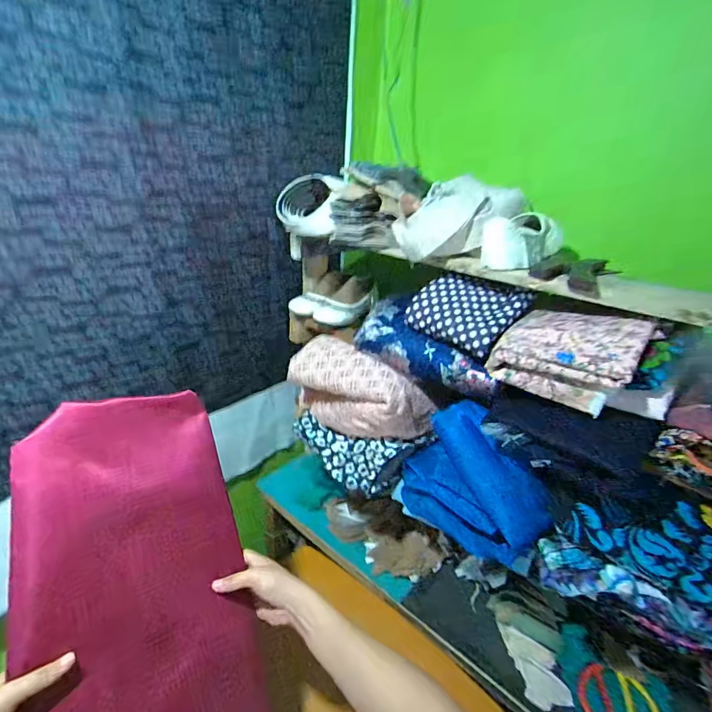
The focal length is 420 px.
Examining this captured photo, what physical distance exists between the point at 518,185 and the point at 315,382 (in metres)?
0.652

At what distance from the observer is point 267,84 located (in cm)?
88.1

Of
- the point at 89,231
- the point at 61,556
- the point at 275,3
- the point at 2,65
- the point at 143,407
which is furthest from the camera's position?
the point at 275,3

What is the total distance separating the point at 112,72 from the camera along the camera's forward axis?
67.0 centimetres

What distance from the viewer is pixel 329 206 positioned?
32.18 inches

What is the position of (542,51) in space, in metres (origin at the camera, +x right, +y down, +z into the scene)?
(0.382, -0.625, 0.850)

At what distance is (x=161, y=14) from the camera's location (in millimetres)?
695

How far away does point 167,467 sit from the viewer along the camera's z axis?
0.527m

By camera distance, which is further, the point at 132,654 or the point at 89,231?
the point at 89,231

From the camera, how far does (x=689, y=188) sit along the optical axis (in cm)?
49.5

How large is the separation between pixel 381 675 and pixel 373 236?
0.660 m

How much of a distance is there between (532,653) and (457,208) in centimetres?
81.8

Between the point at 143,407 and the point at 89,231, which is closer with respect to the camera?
the point at 143,407

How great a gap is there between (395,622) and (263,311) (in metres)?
0.739

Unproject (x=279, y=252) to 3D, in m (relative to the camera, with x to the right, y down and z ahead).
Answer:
(-0.191, -0.259, 1.031)

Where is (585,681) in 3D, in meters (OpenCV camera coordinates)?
(0.405, 0.575, 0.746)

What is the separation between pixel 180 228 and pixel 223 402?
42.6 cm

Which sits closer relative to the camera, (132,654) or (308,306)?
(132,654)

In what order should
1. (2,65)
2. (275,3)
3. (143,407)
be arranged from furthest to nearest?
(275,3) > (2,65) > (143,407)

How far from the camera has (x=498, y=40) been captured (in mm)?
949

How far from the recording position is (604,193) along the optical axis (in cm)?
75.9

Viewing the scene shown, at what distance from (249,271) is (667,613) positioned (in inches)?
38.16

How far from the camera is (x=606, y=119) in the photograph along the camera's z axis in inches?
27.11
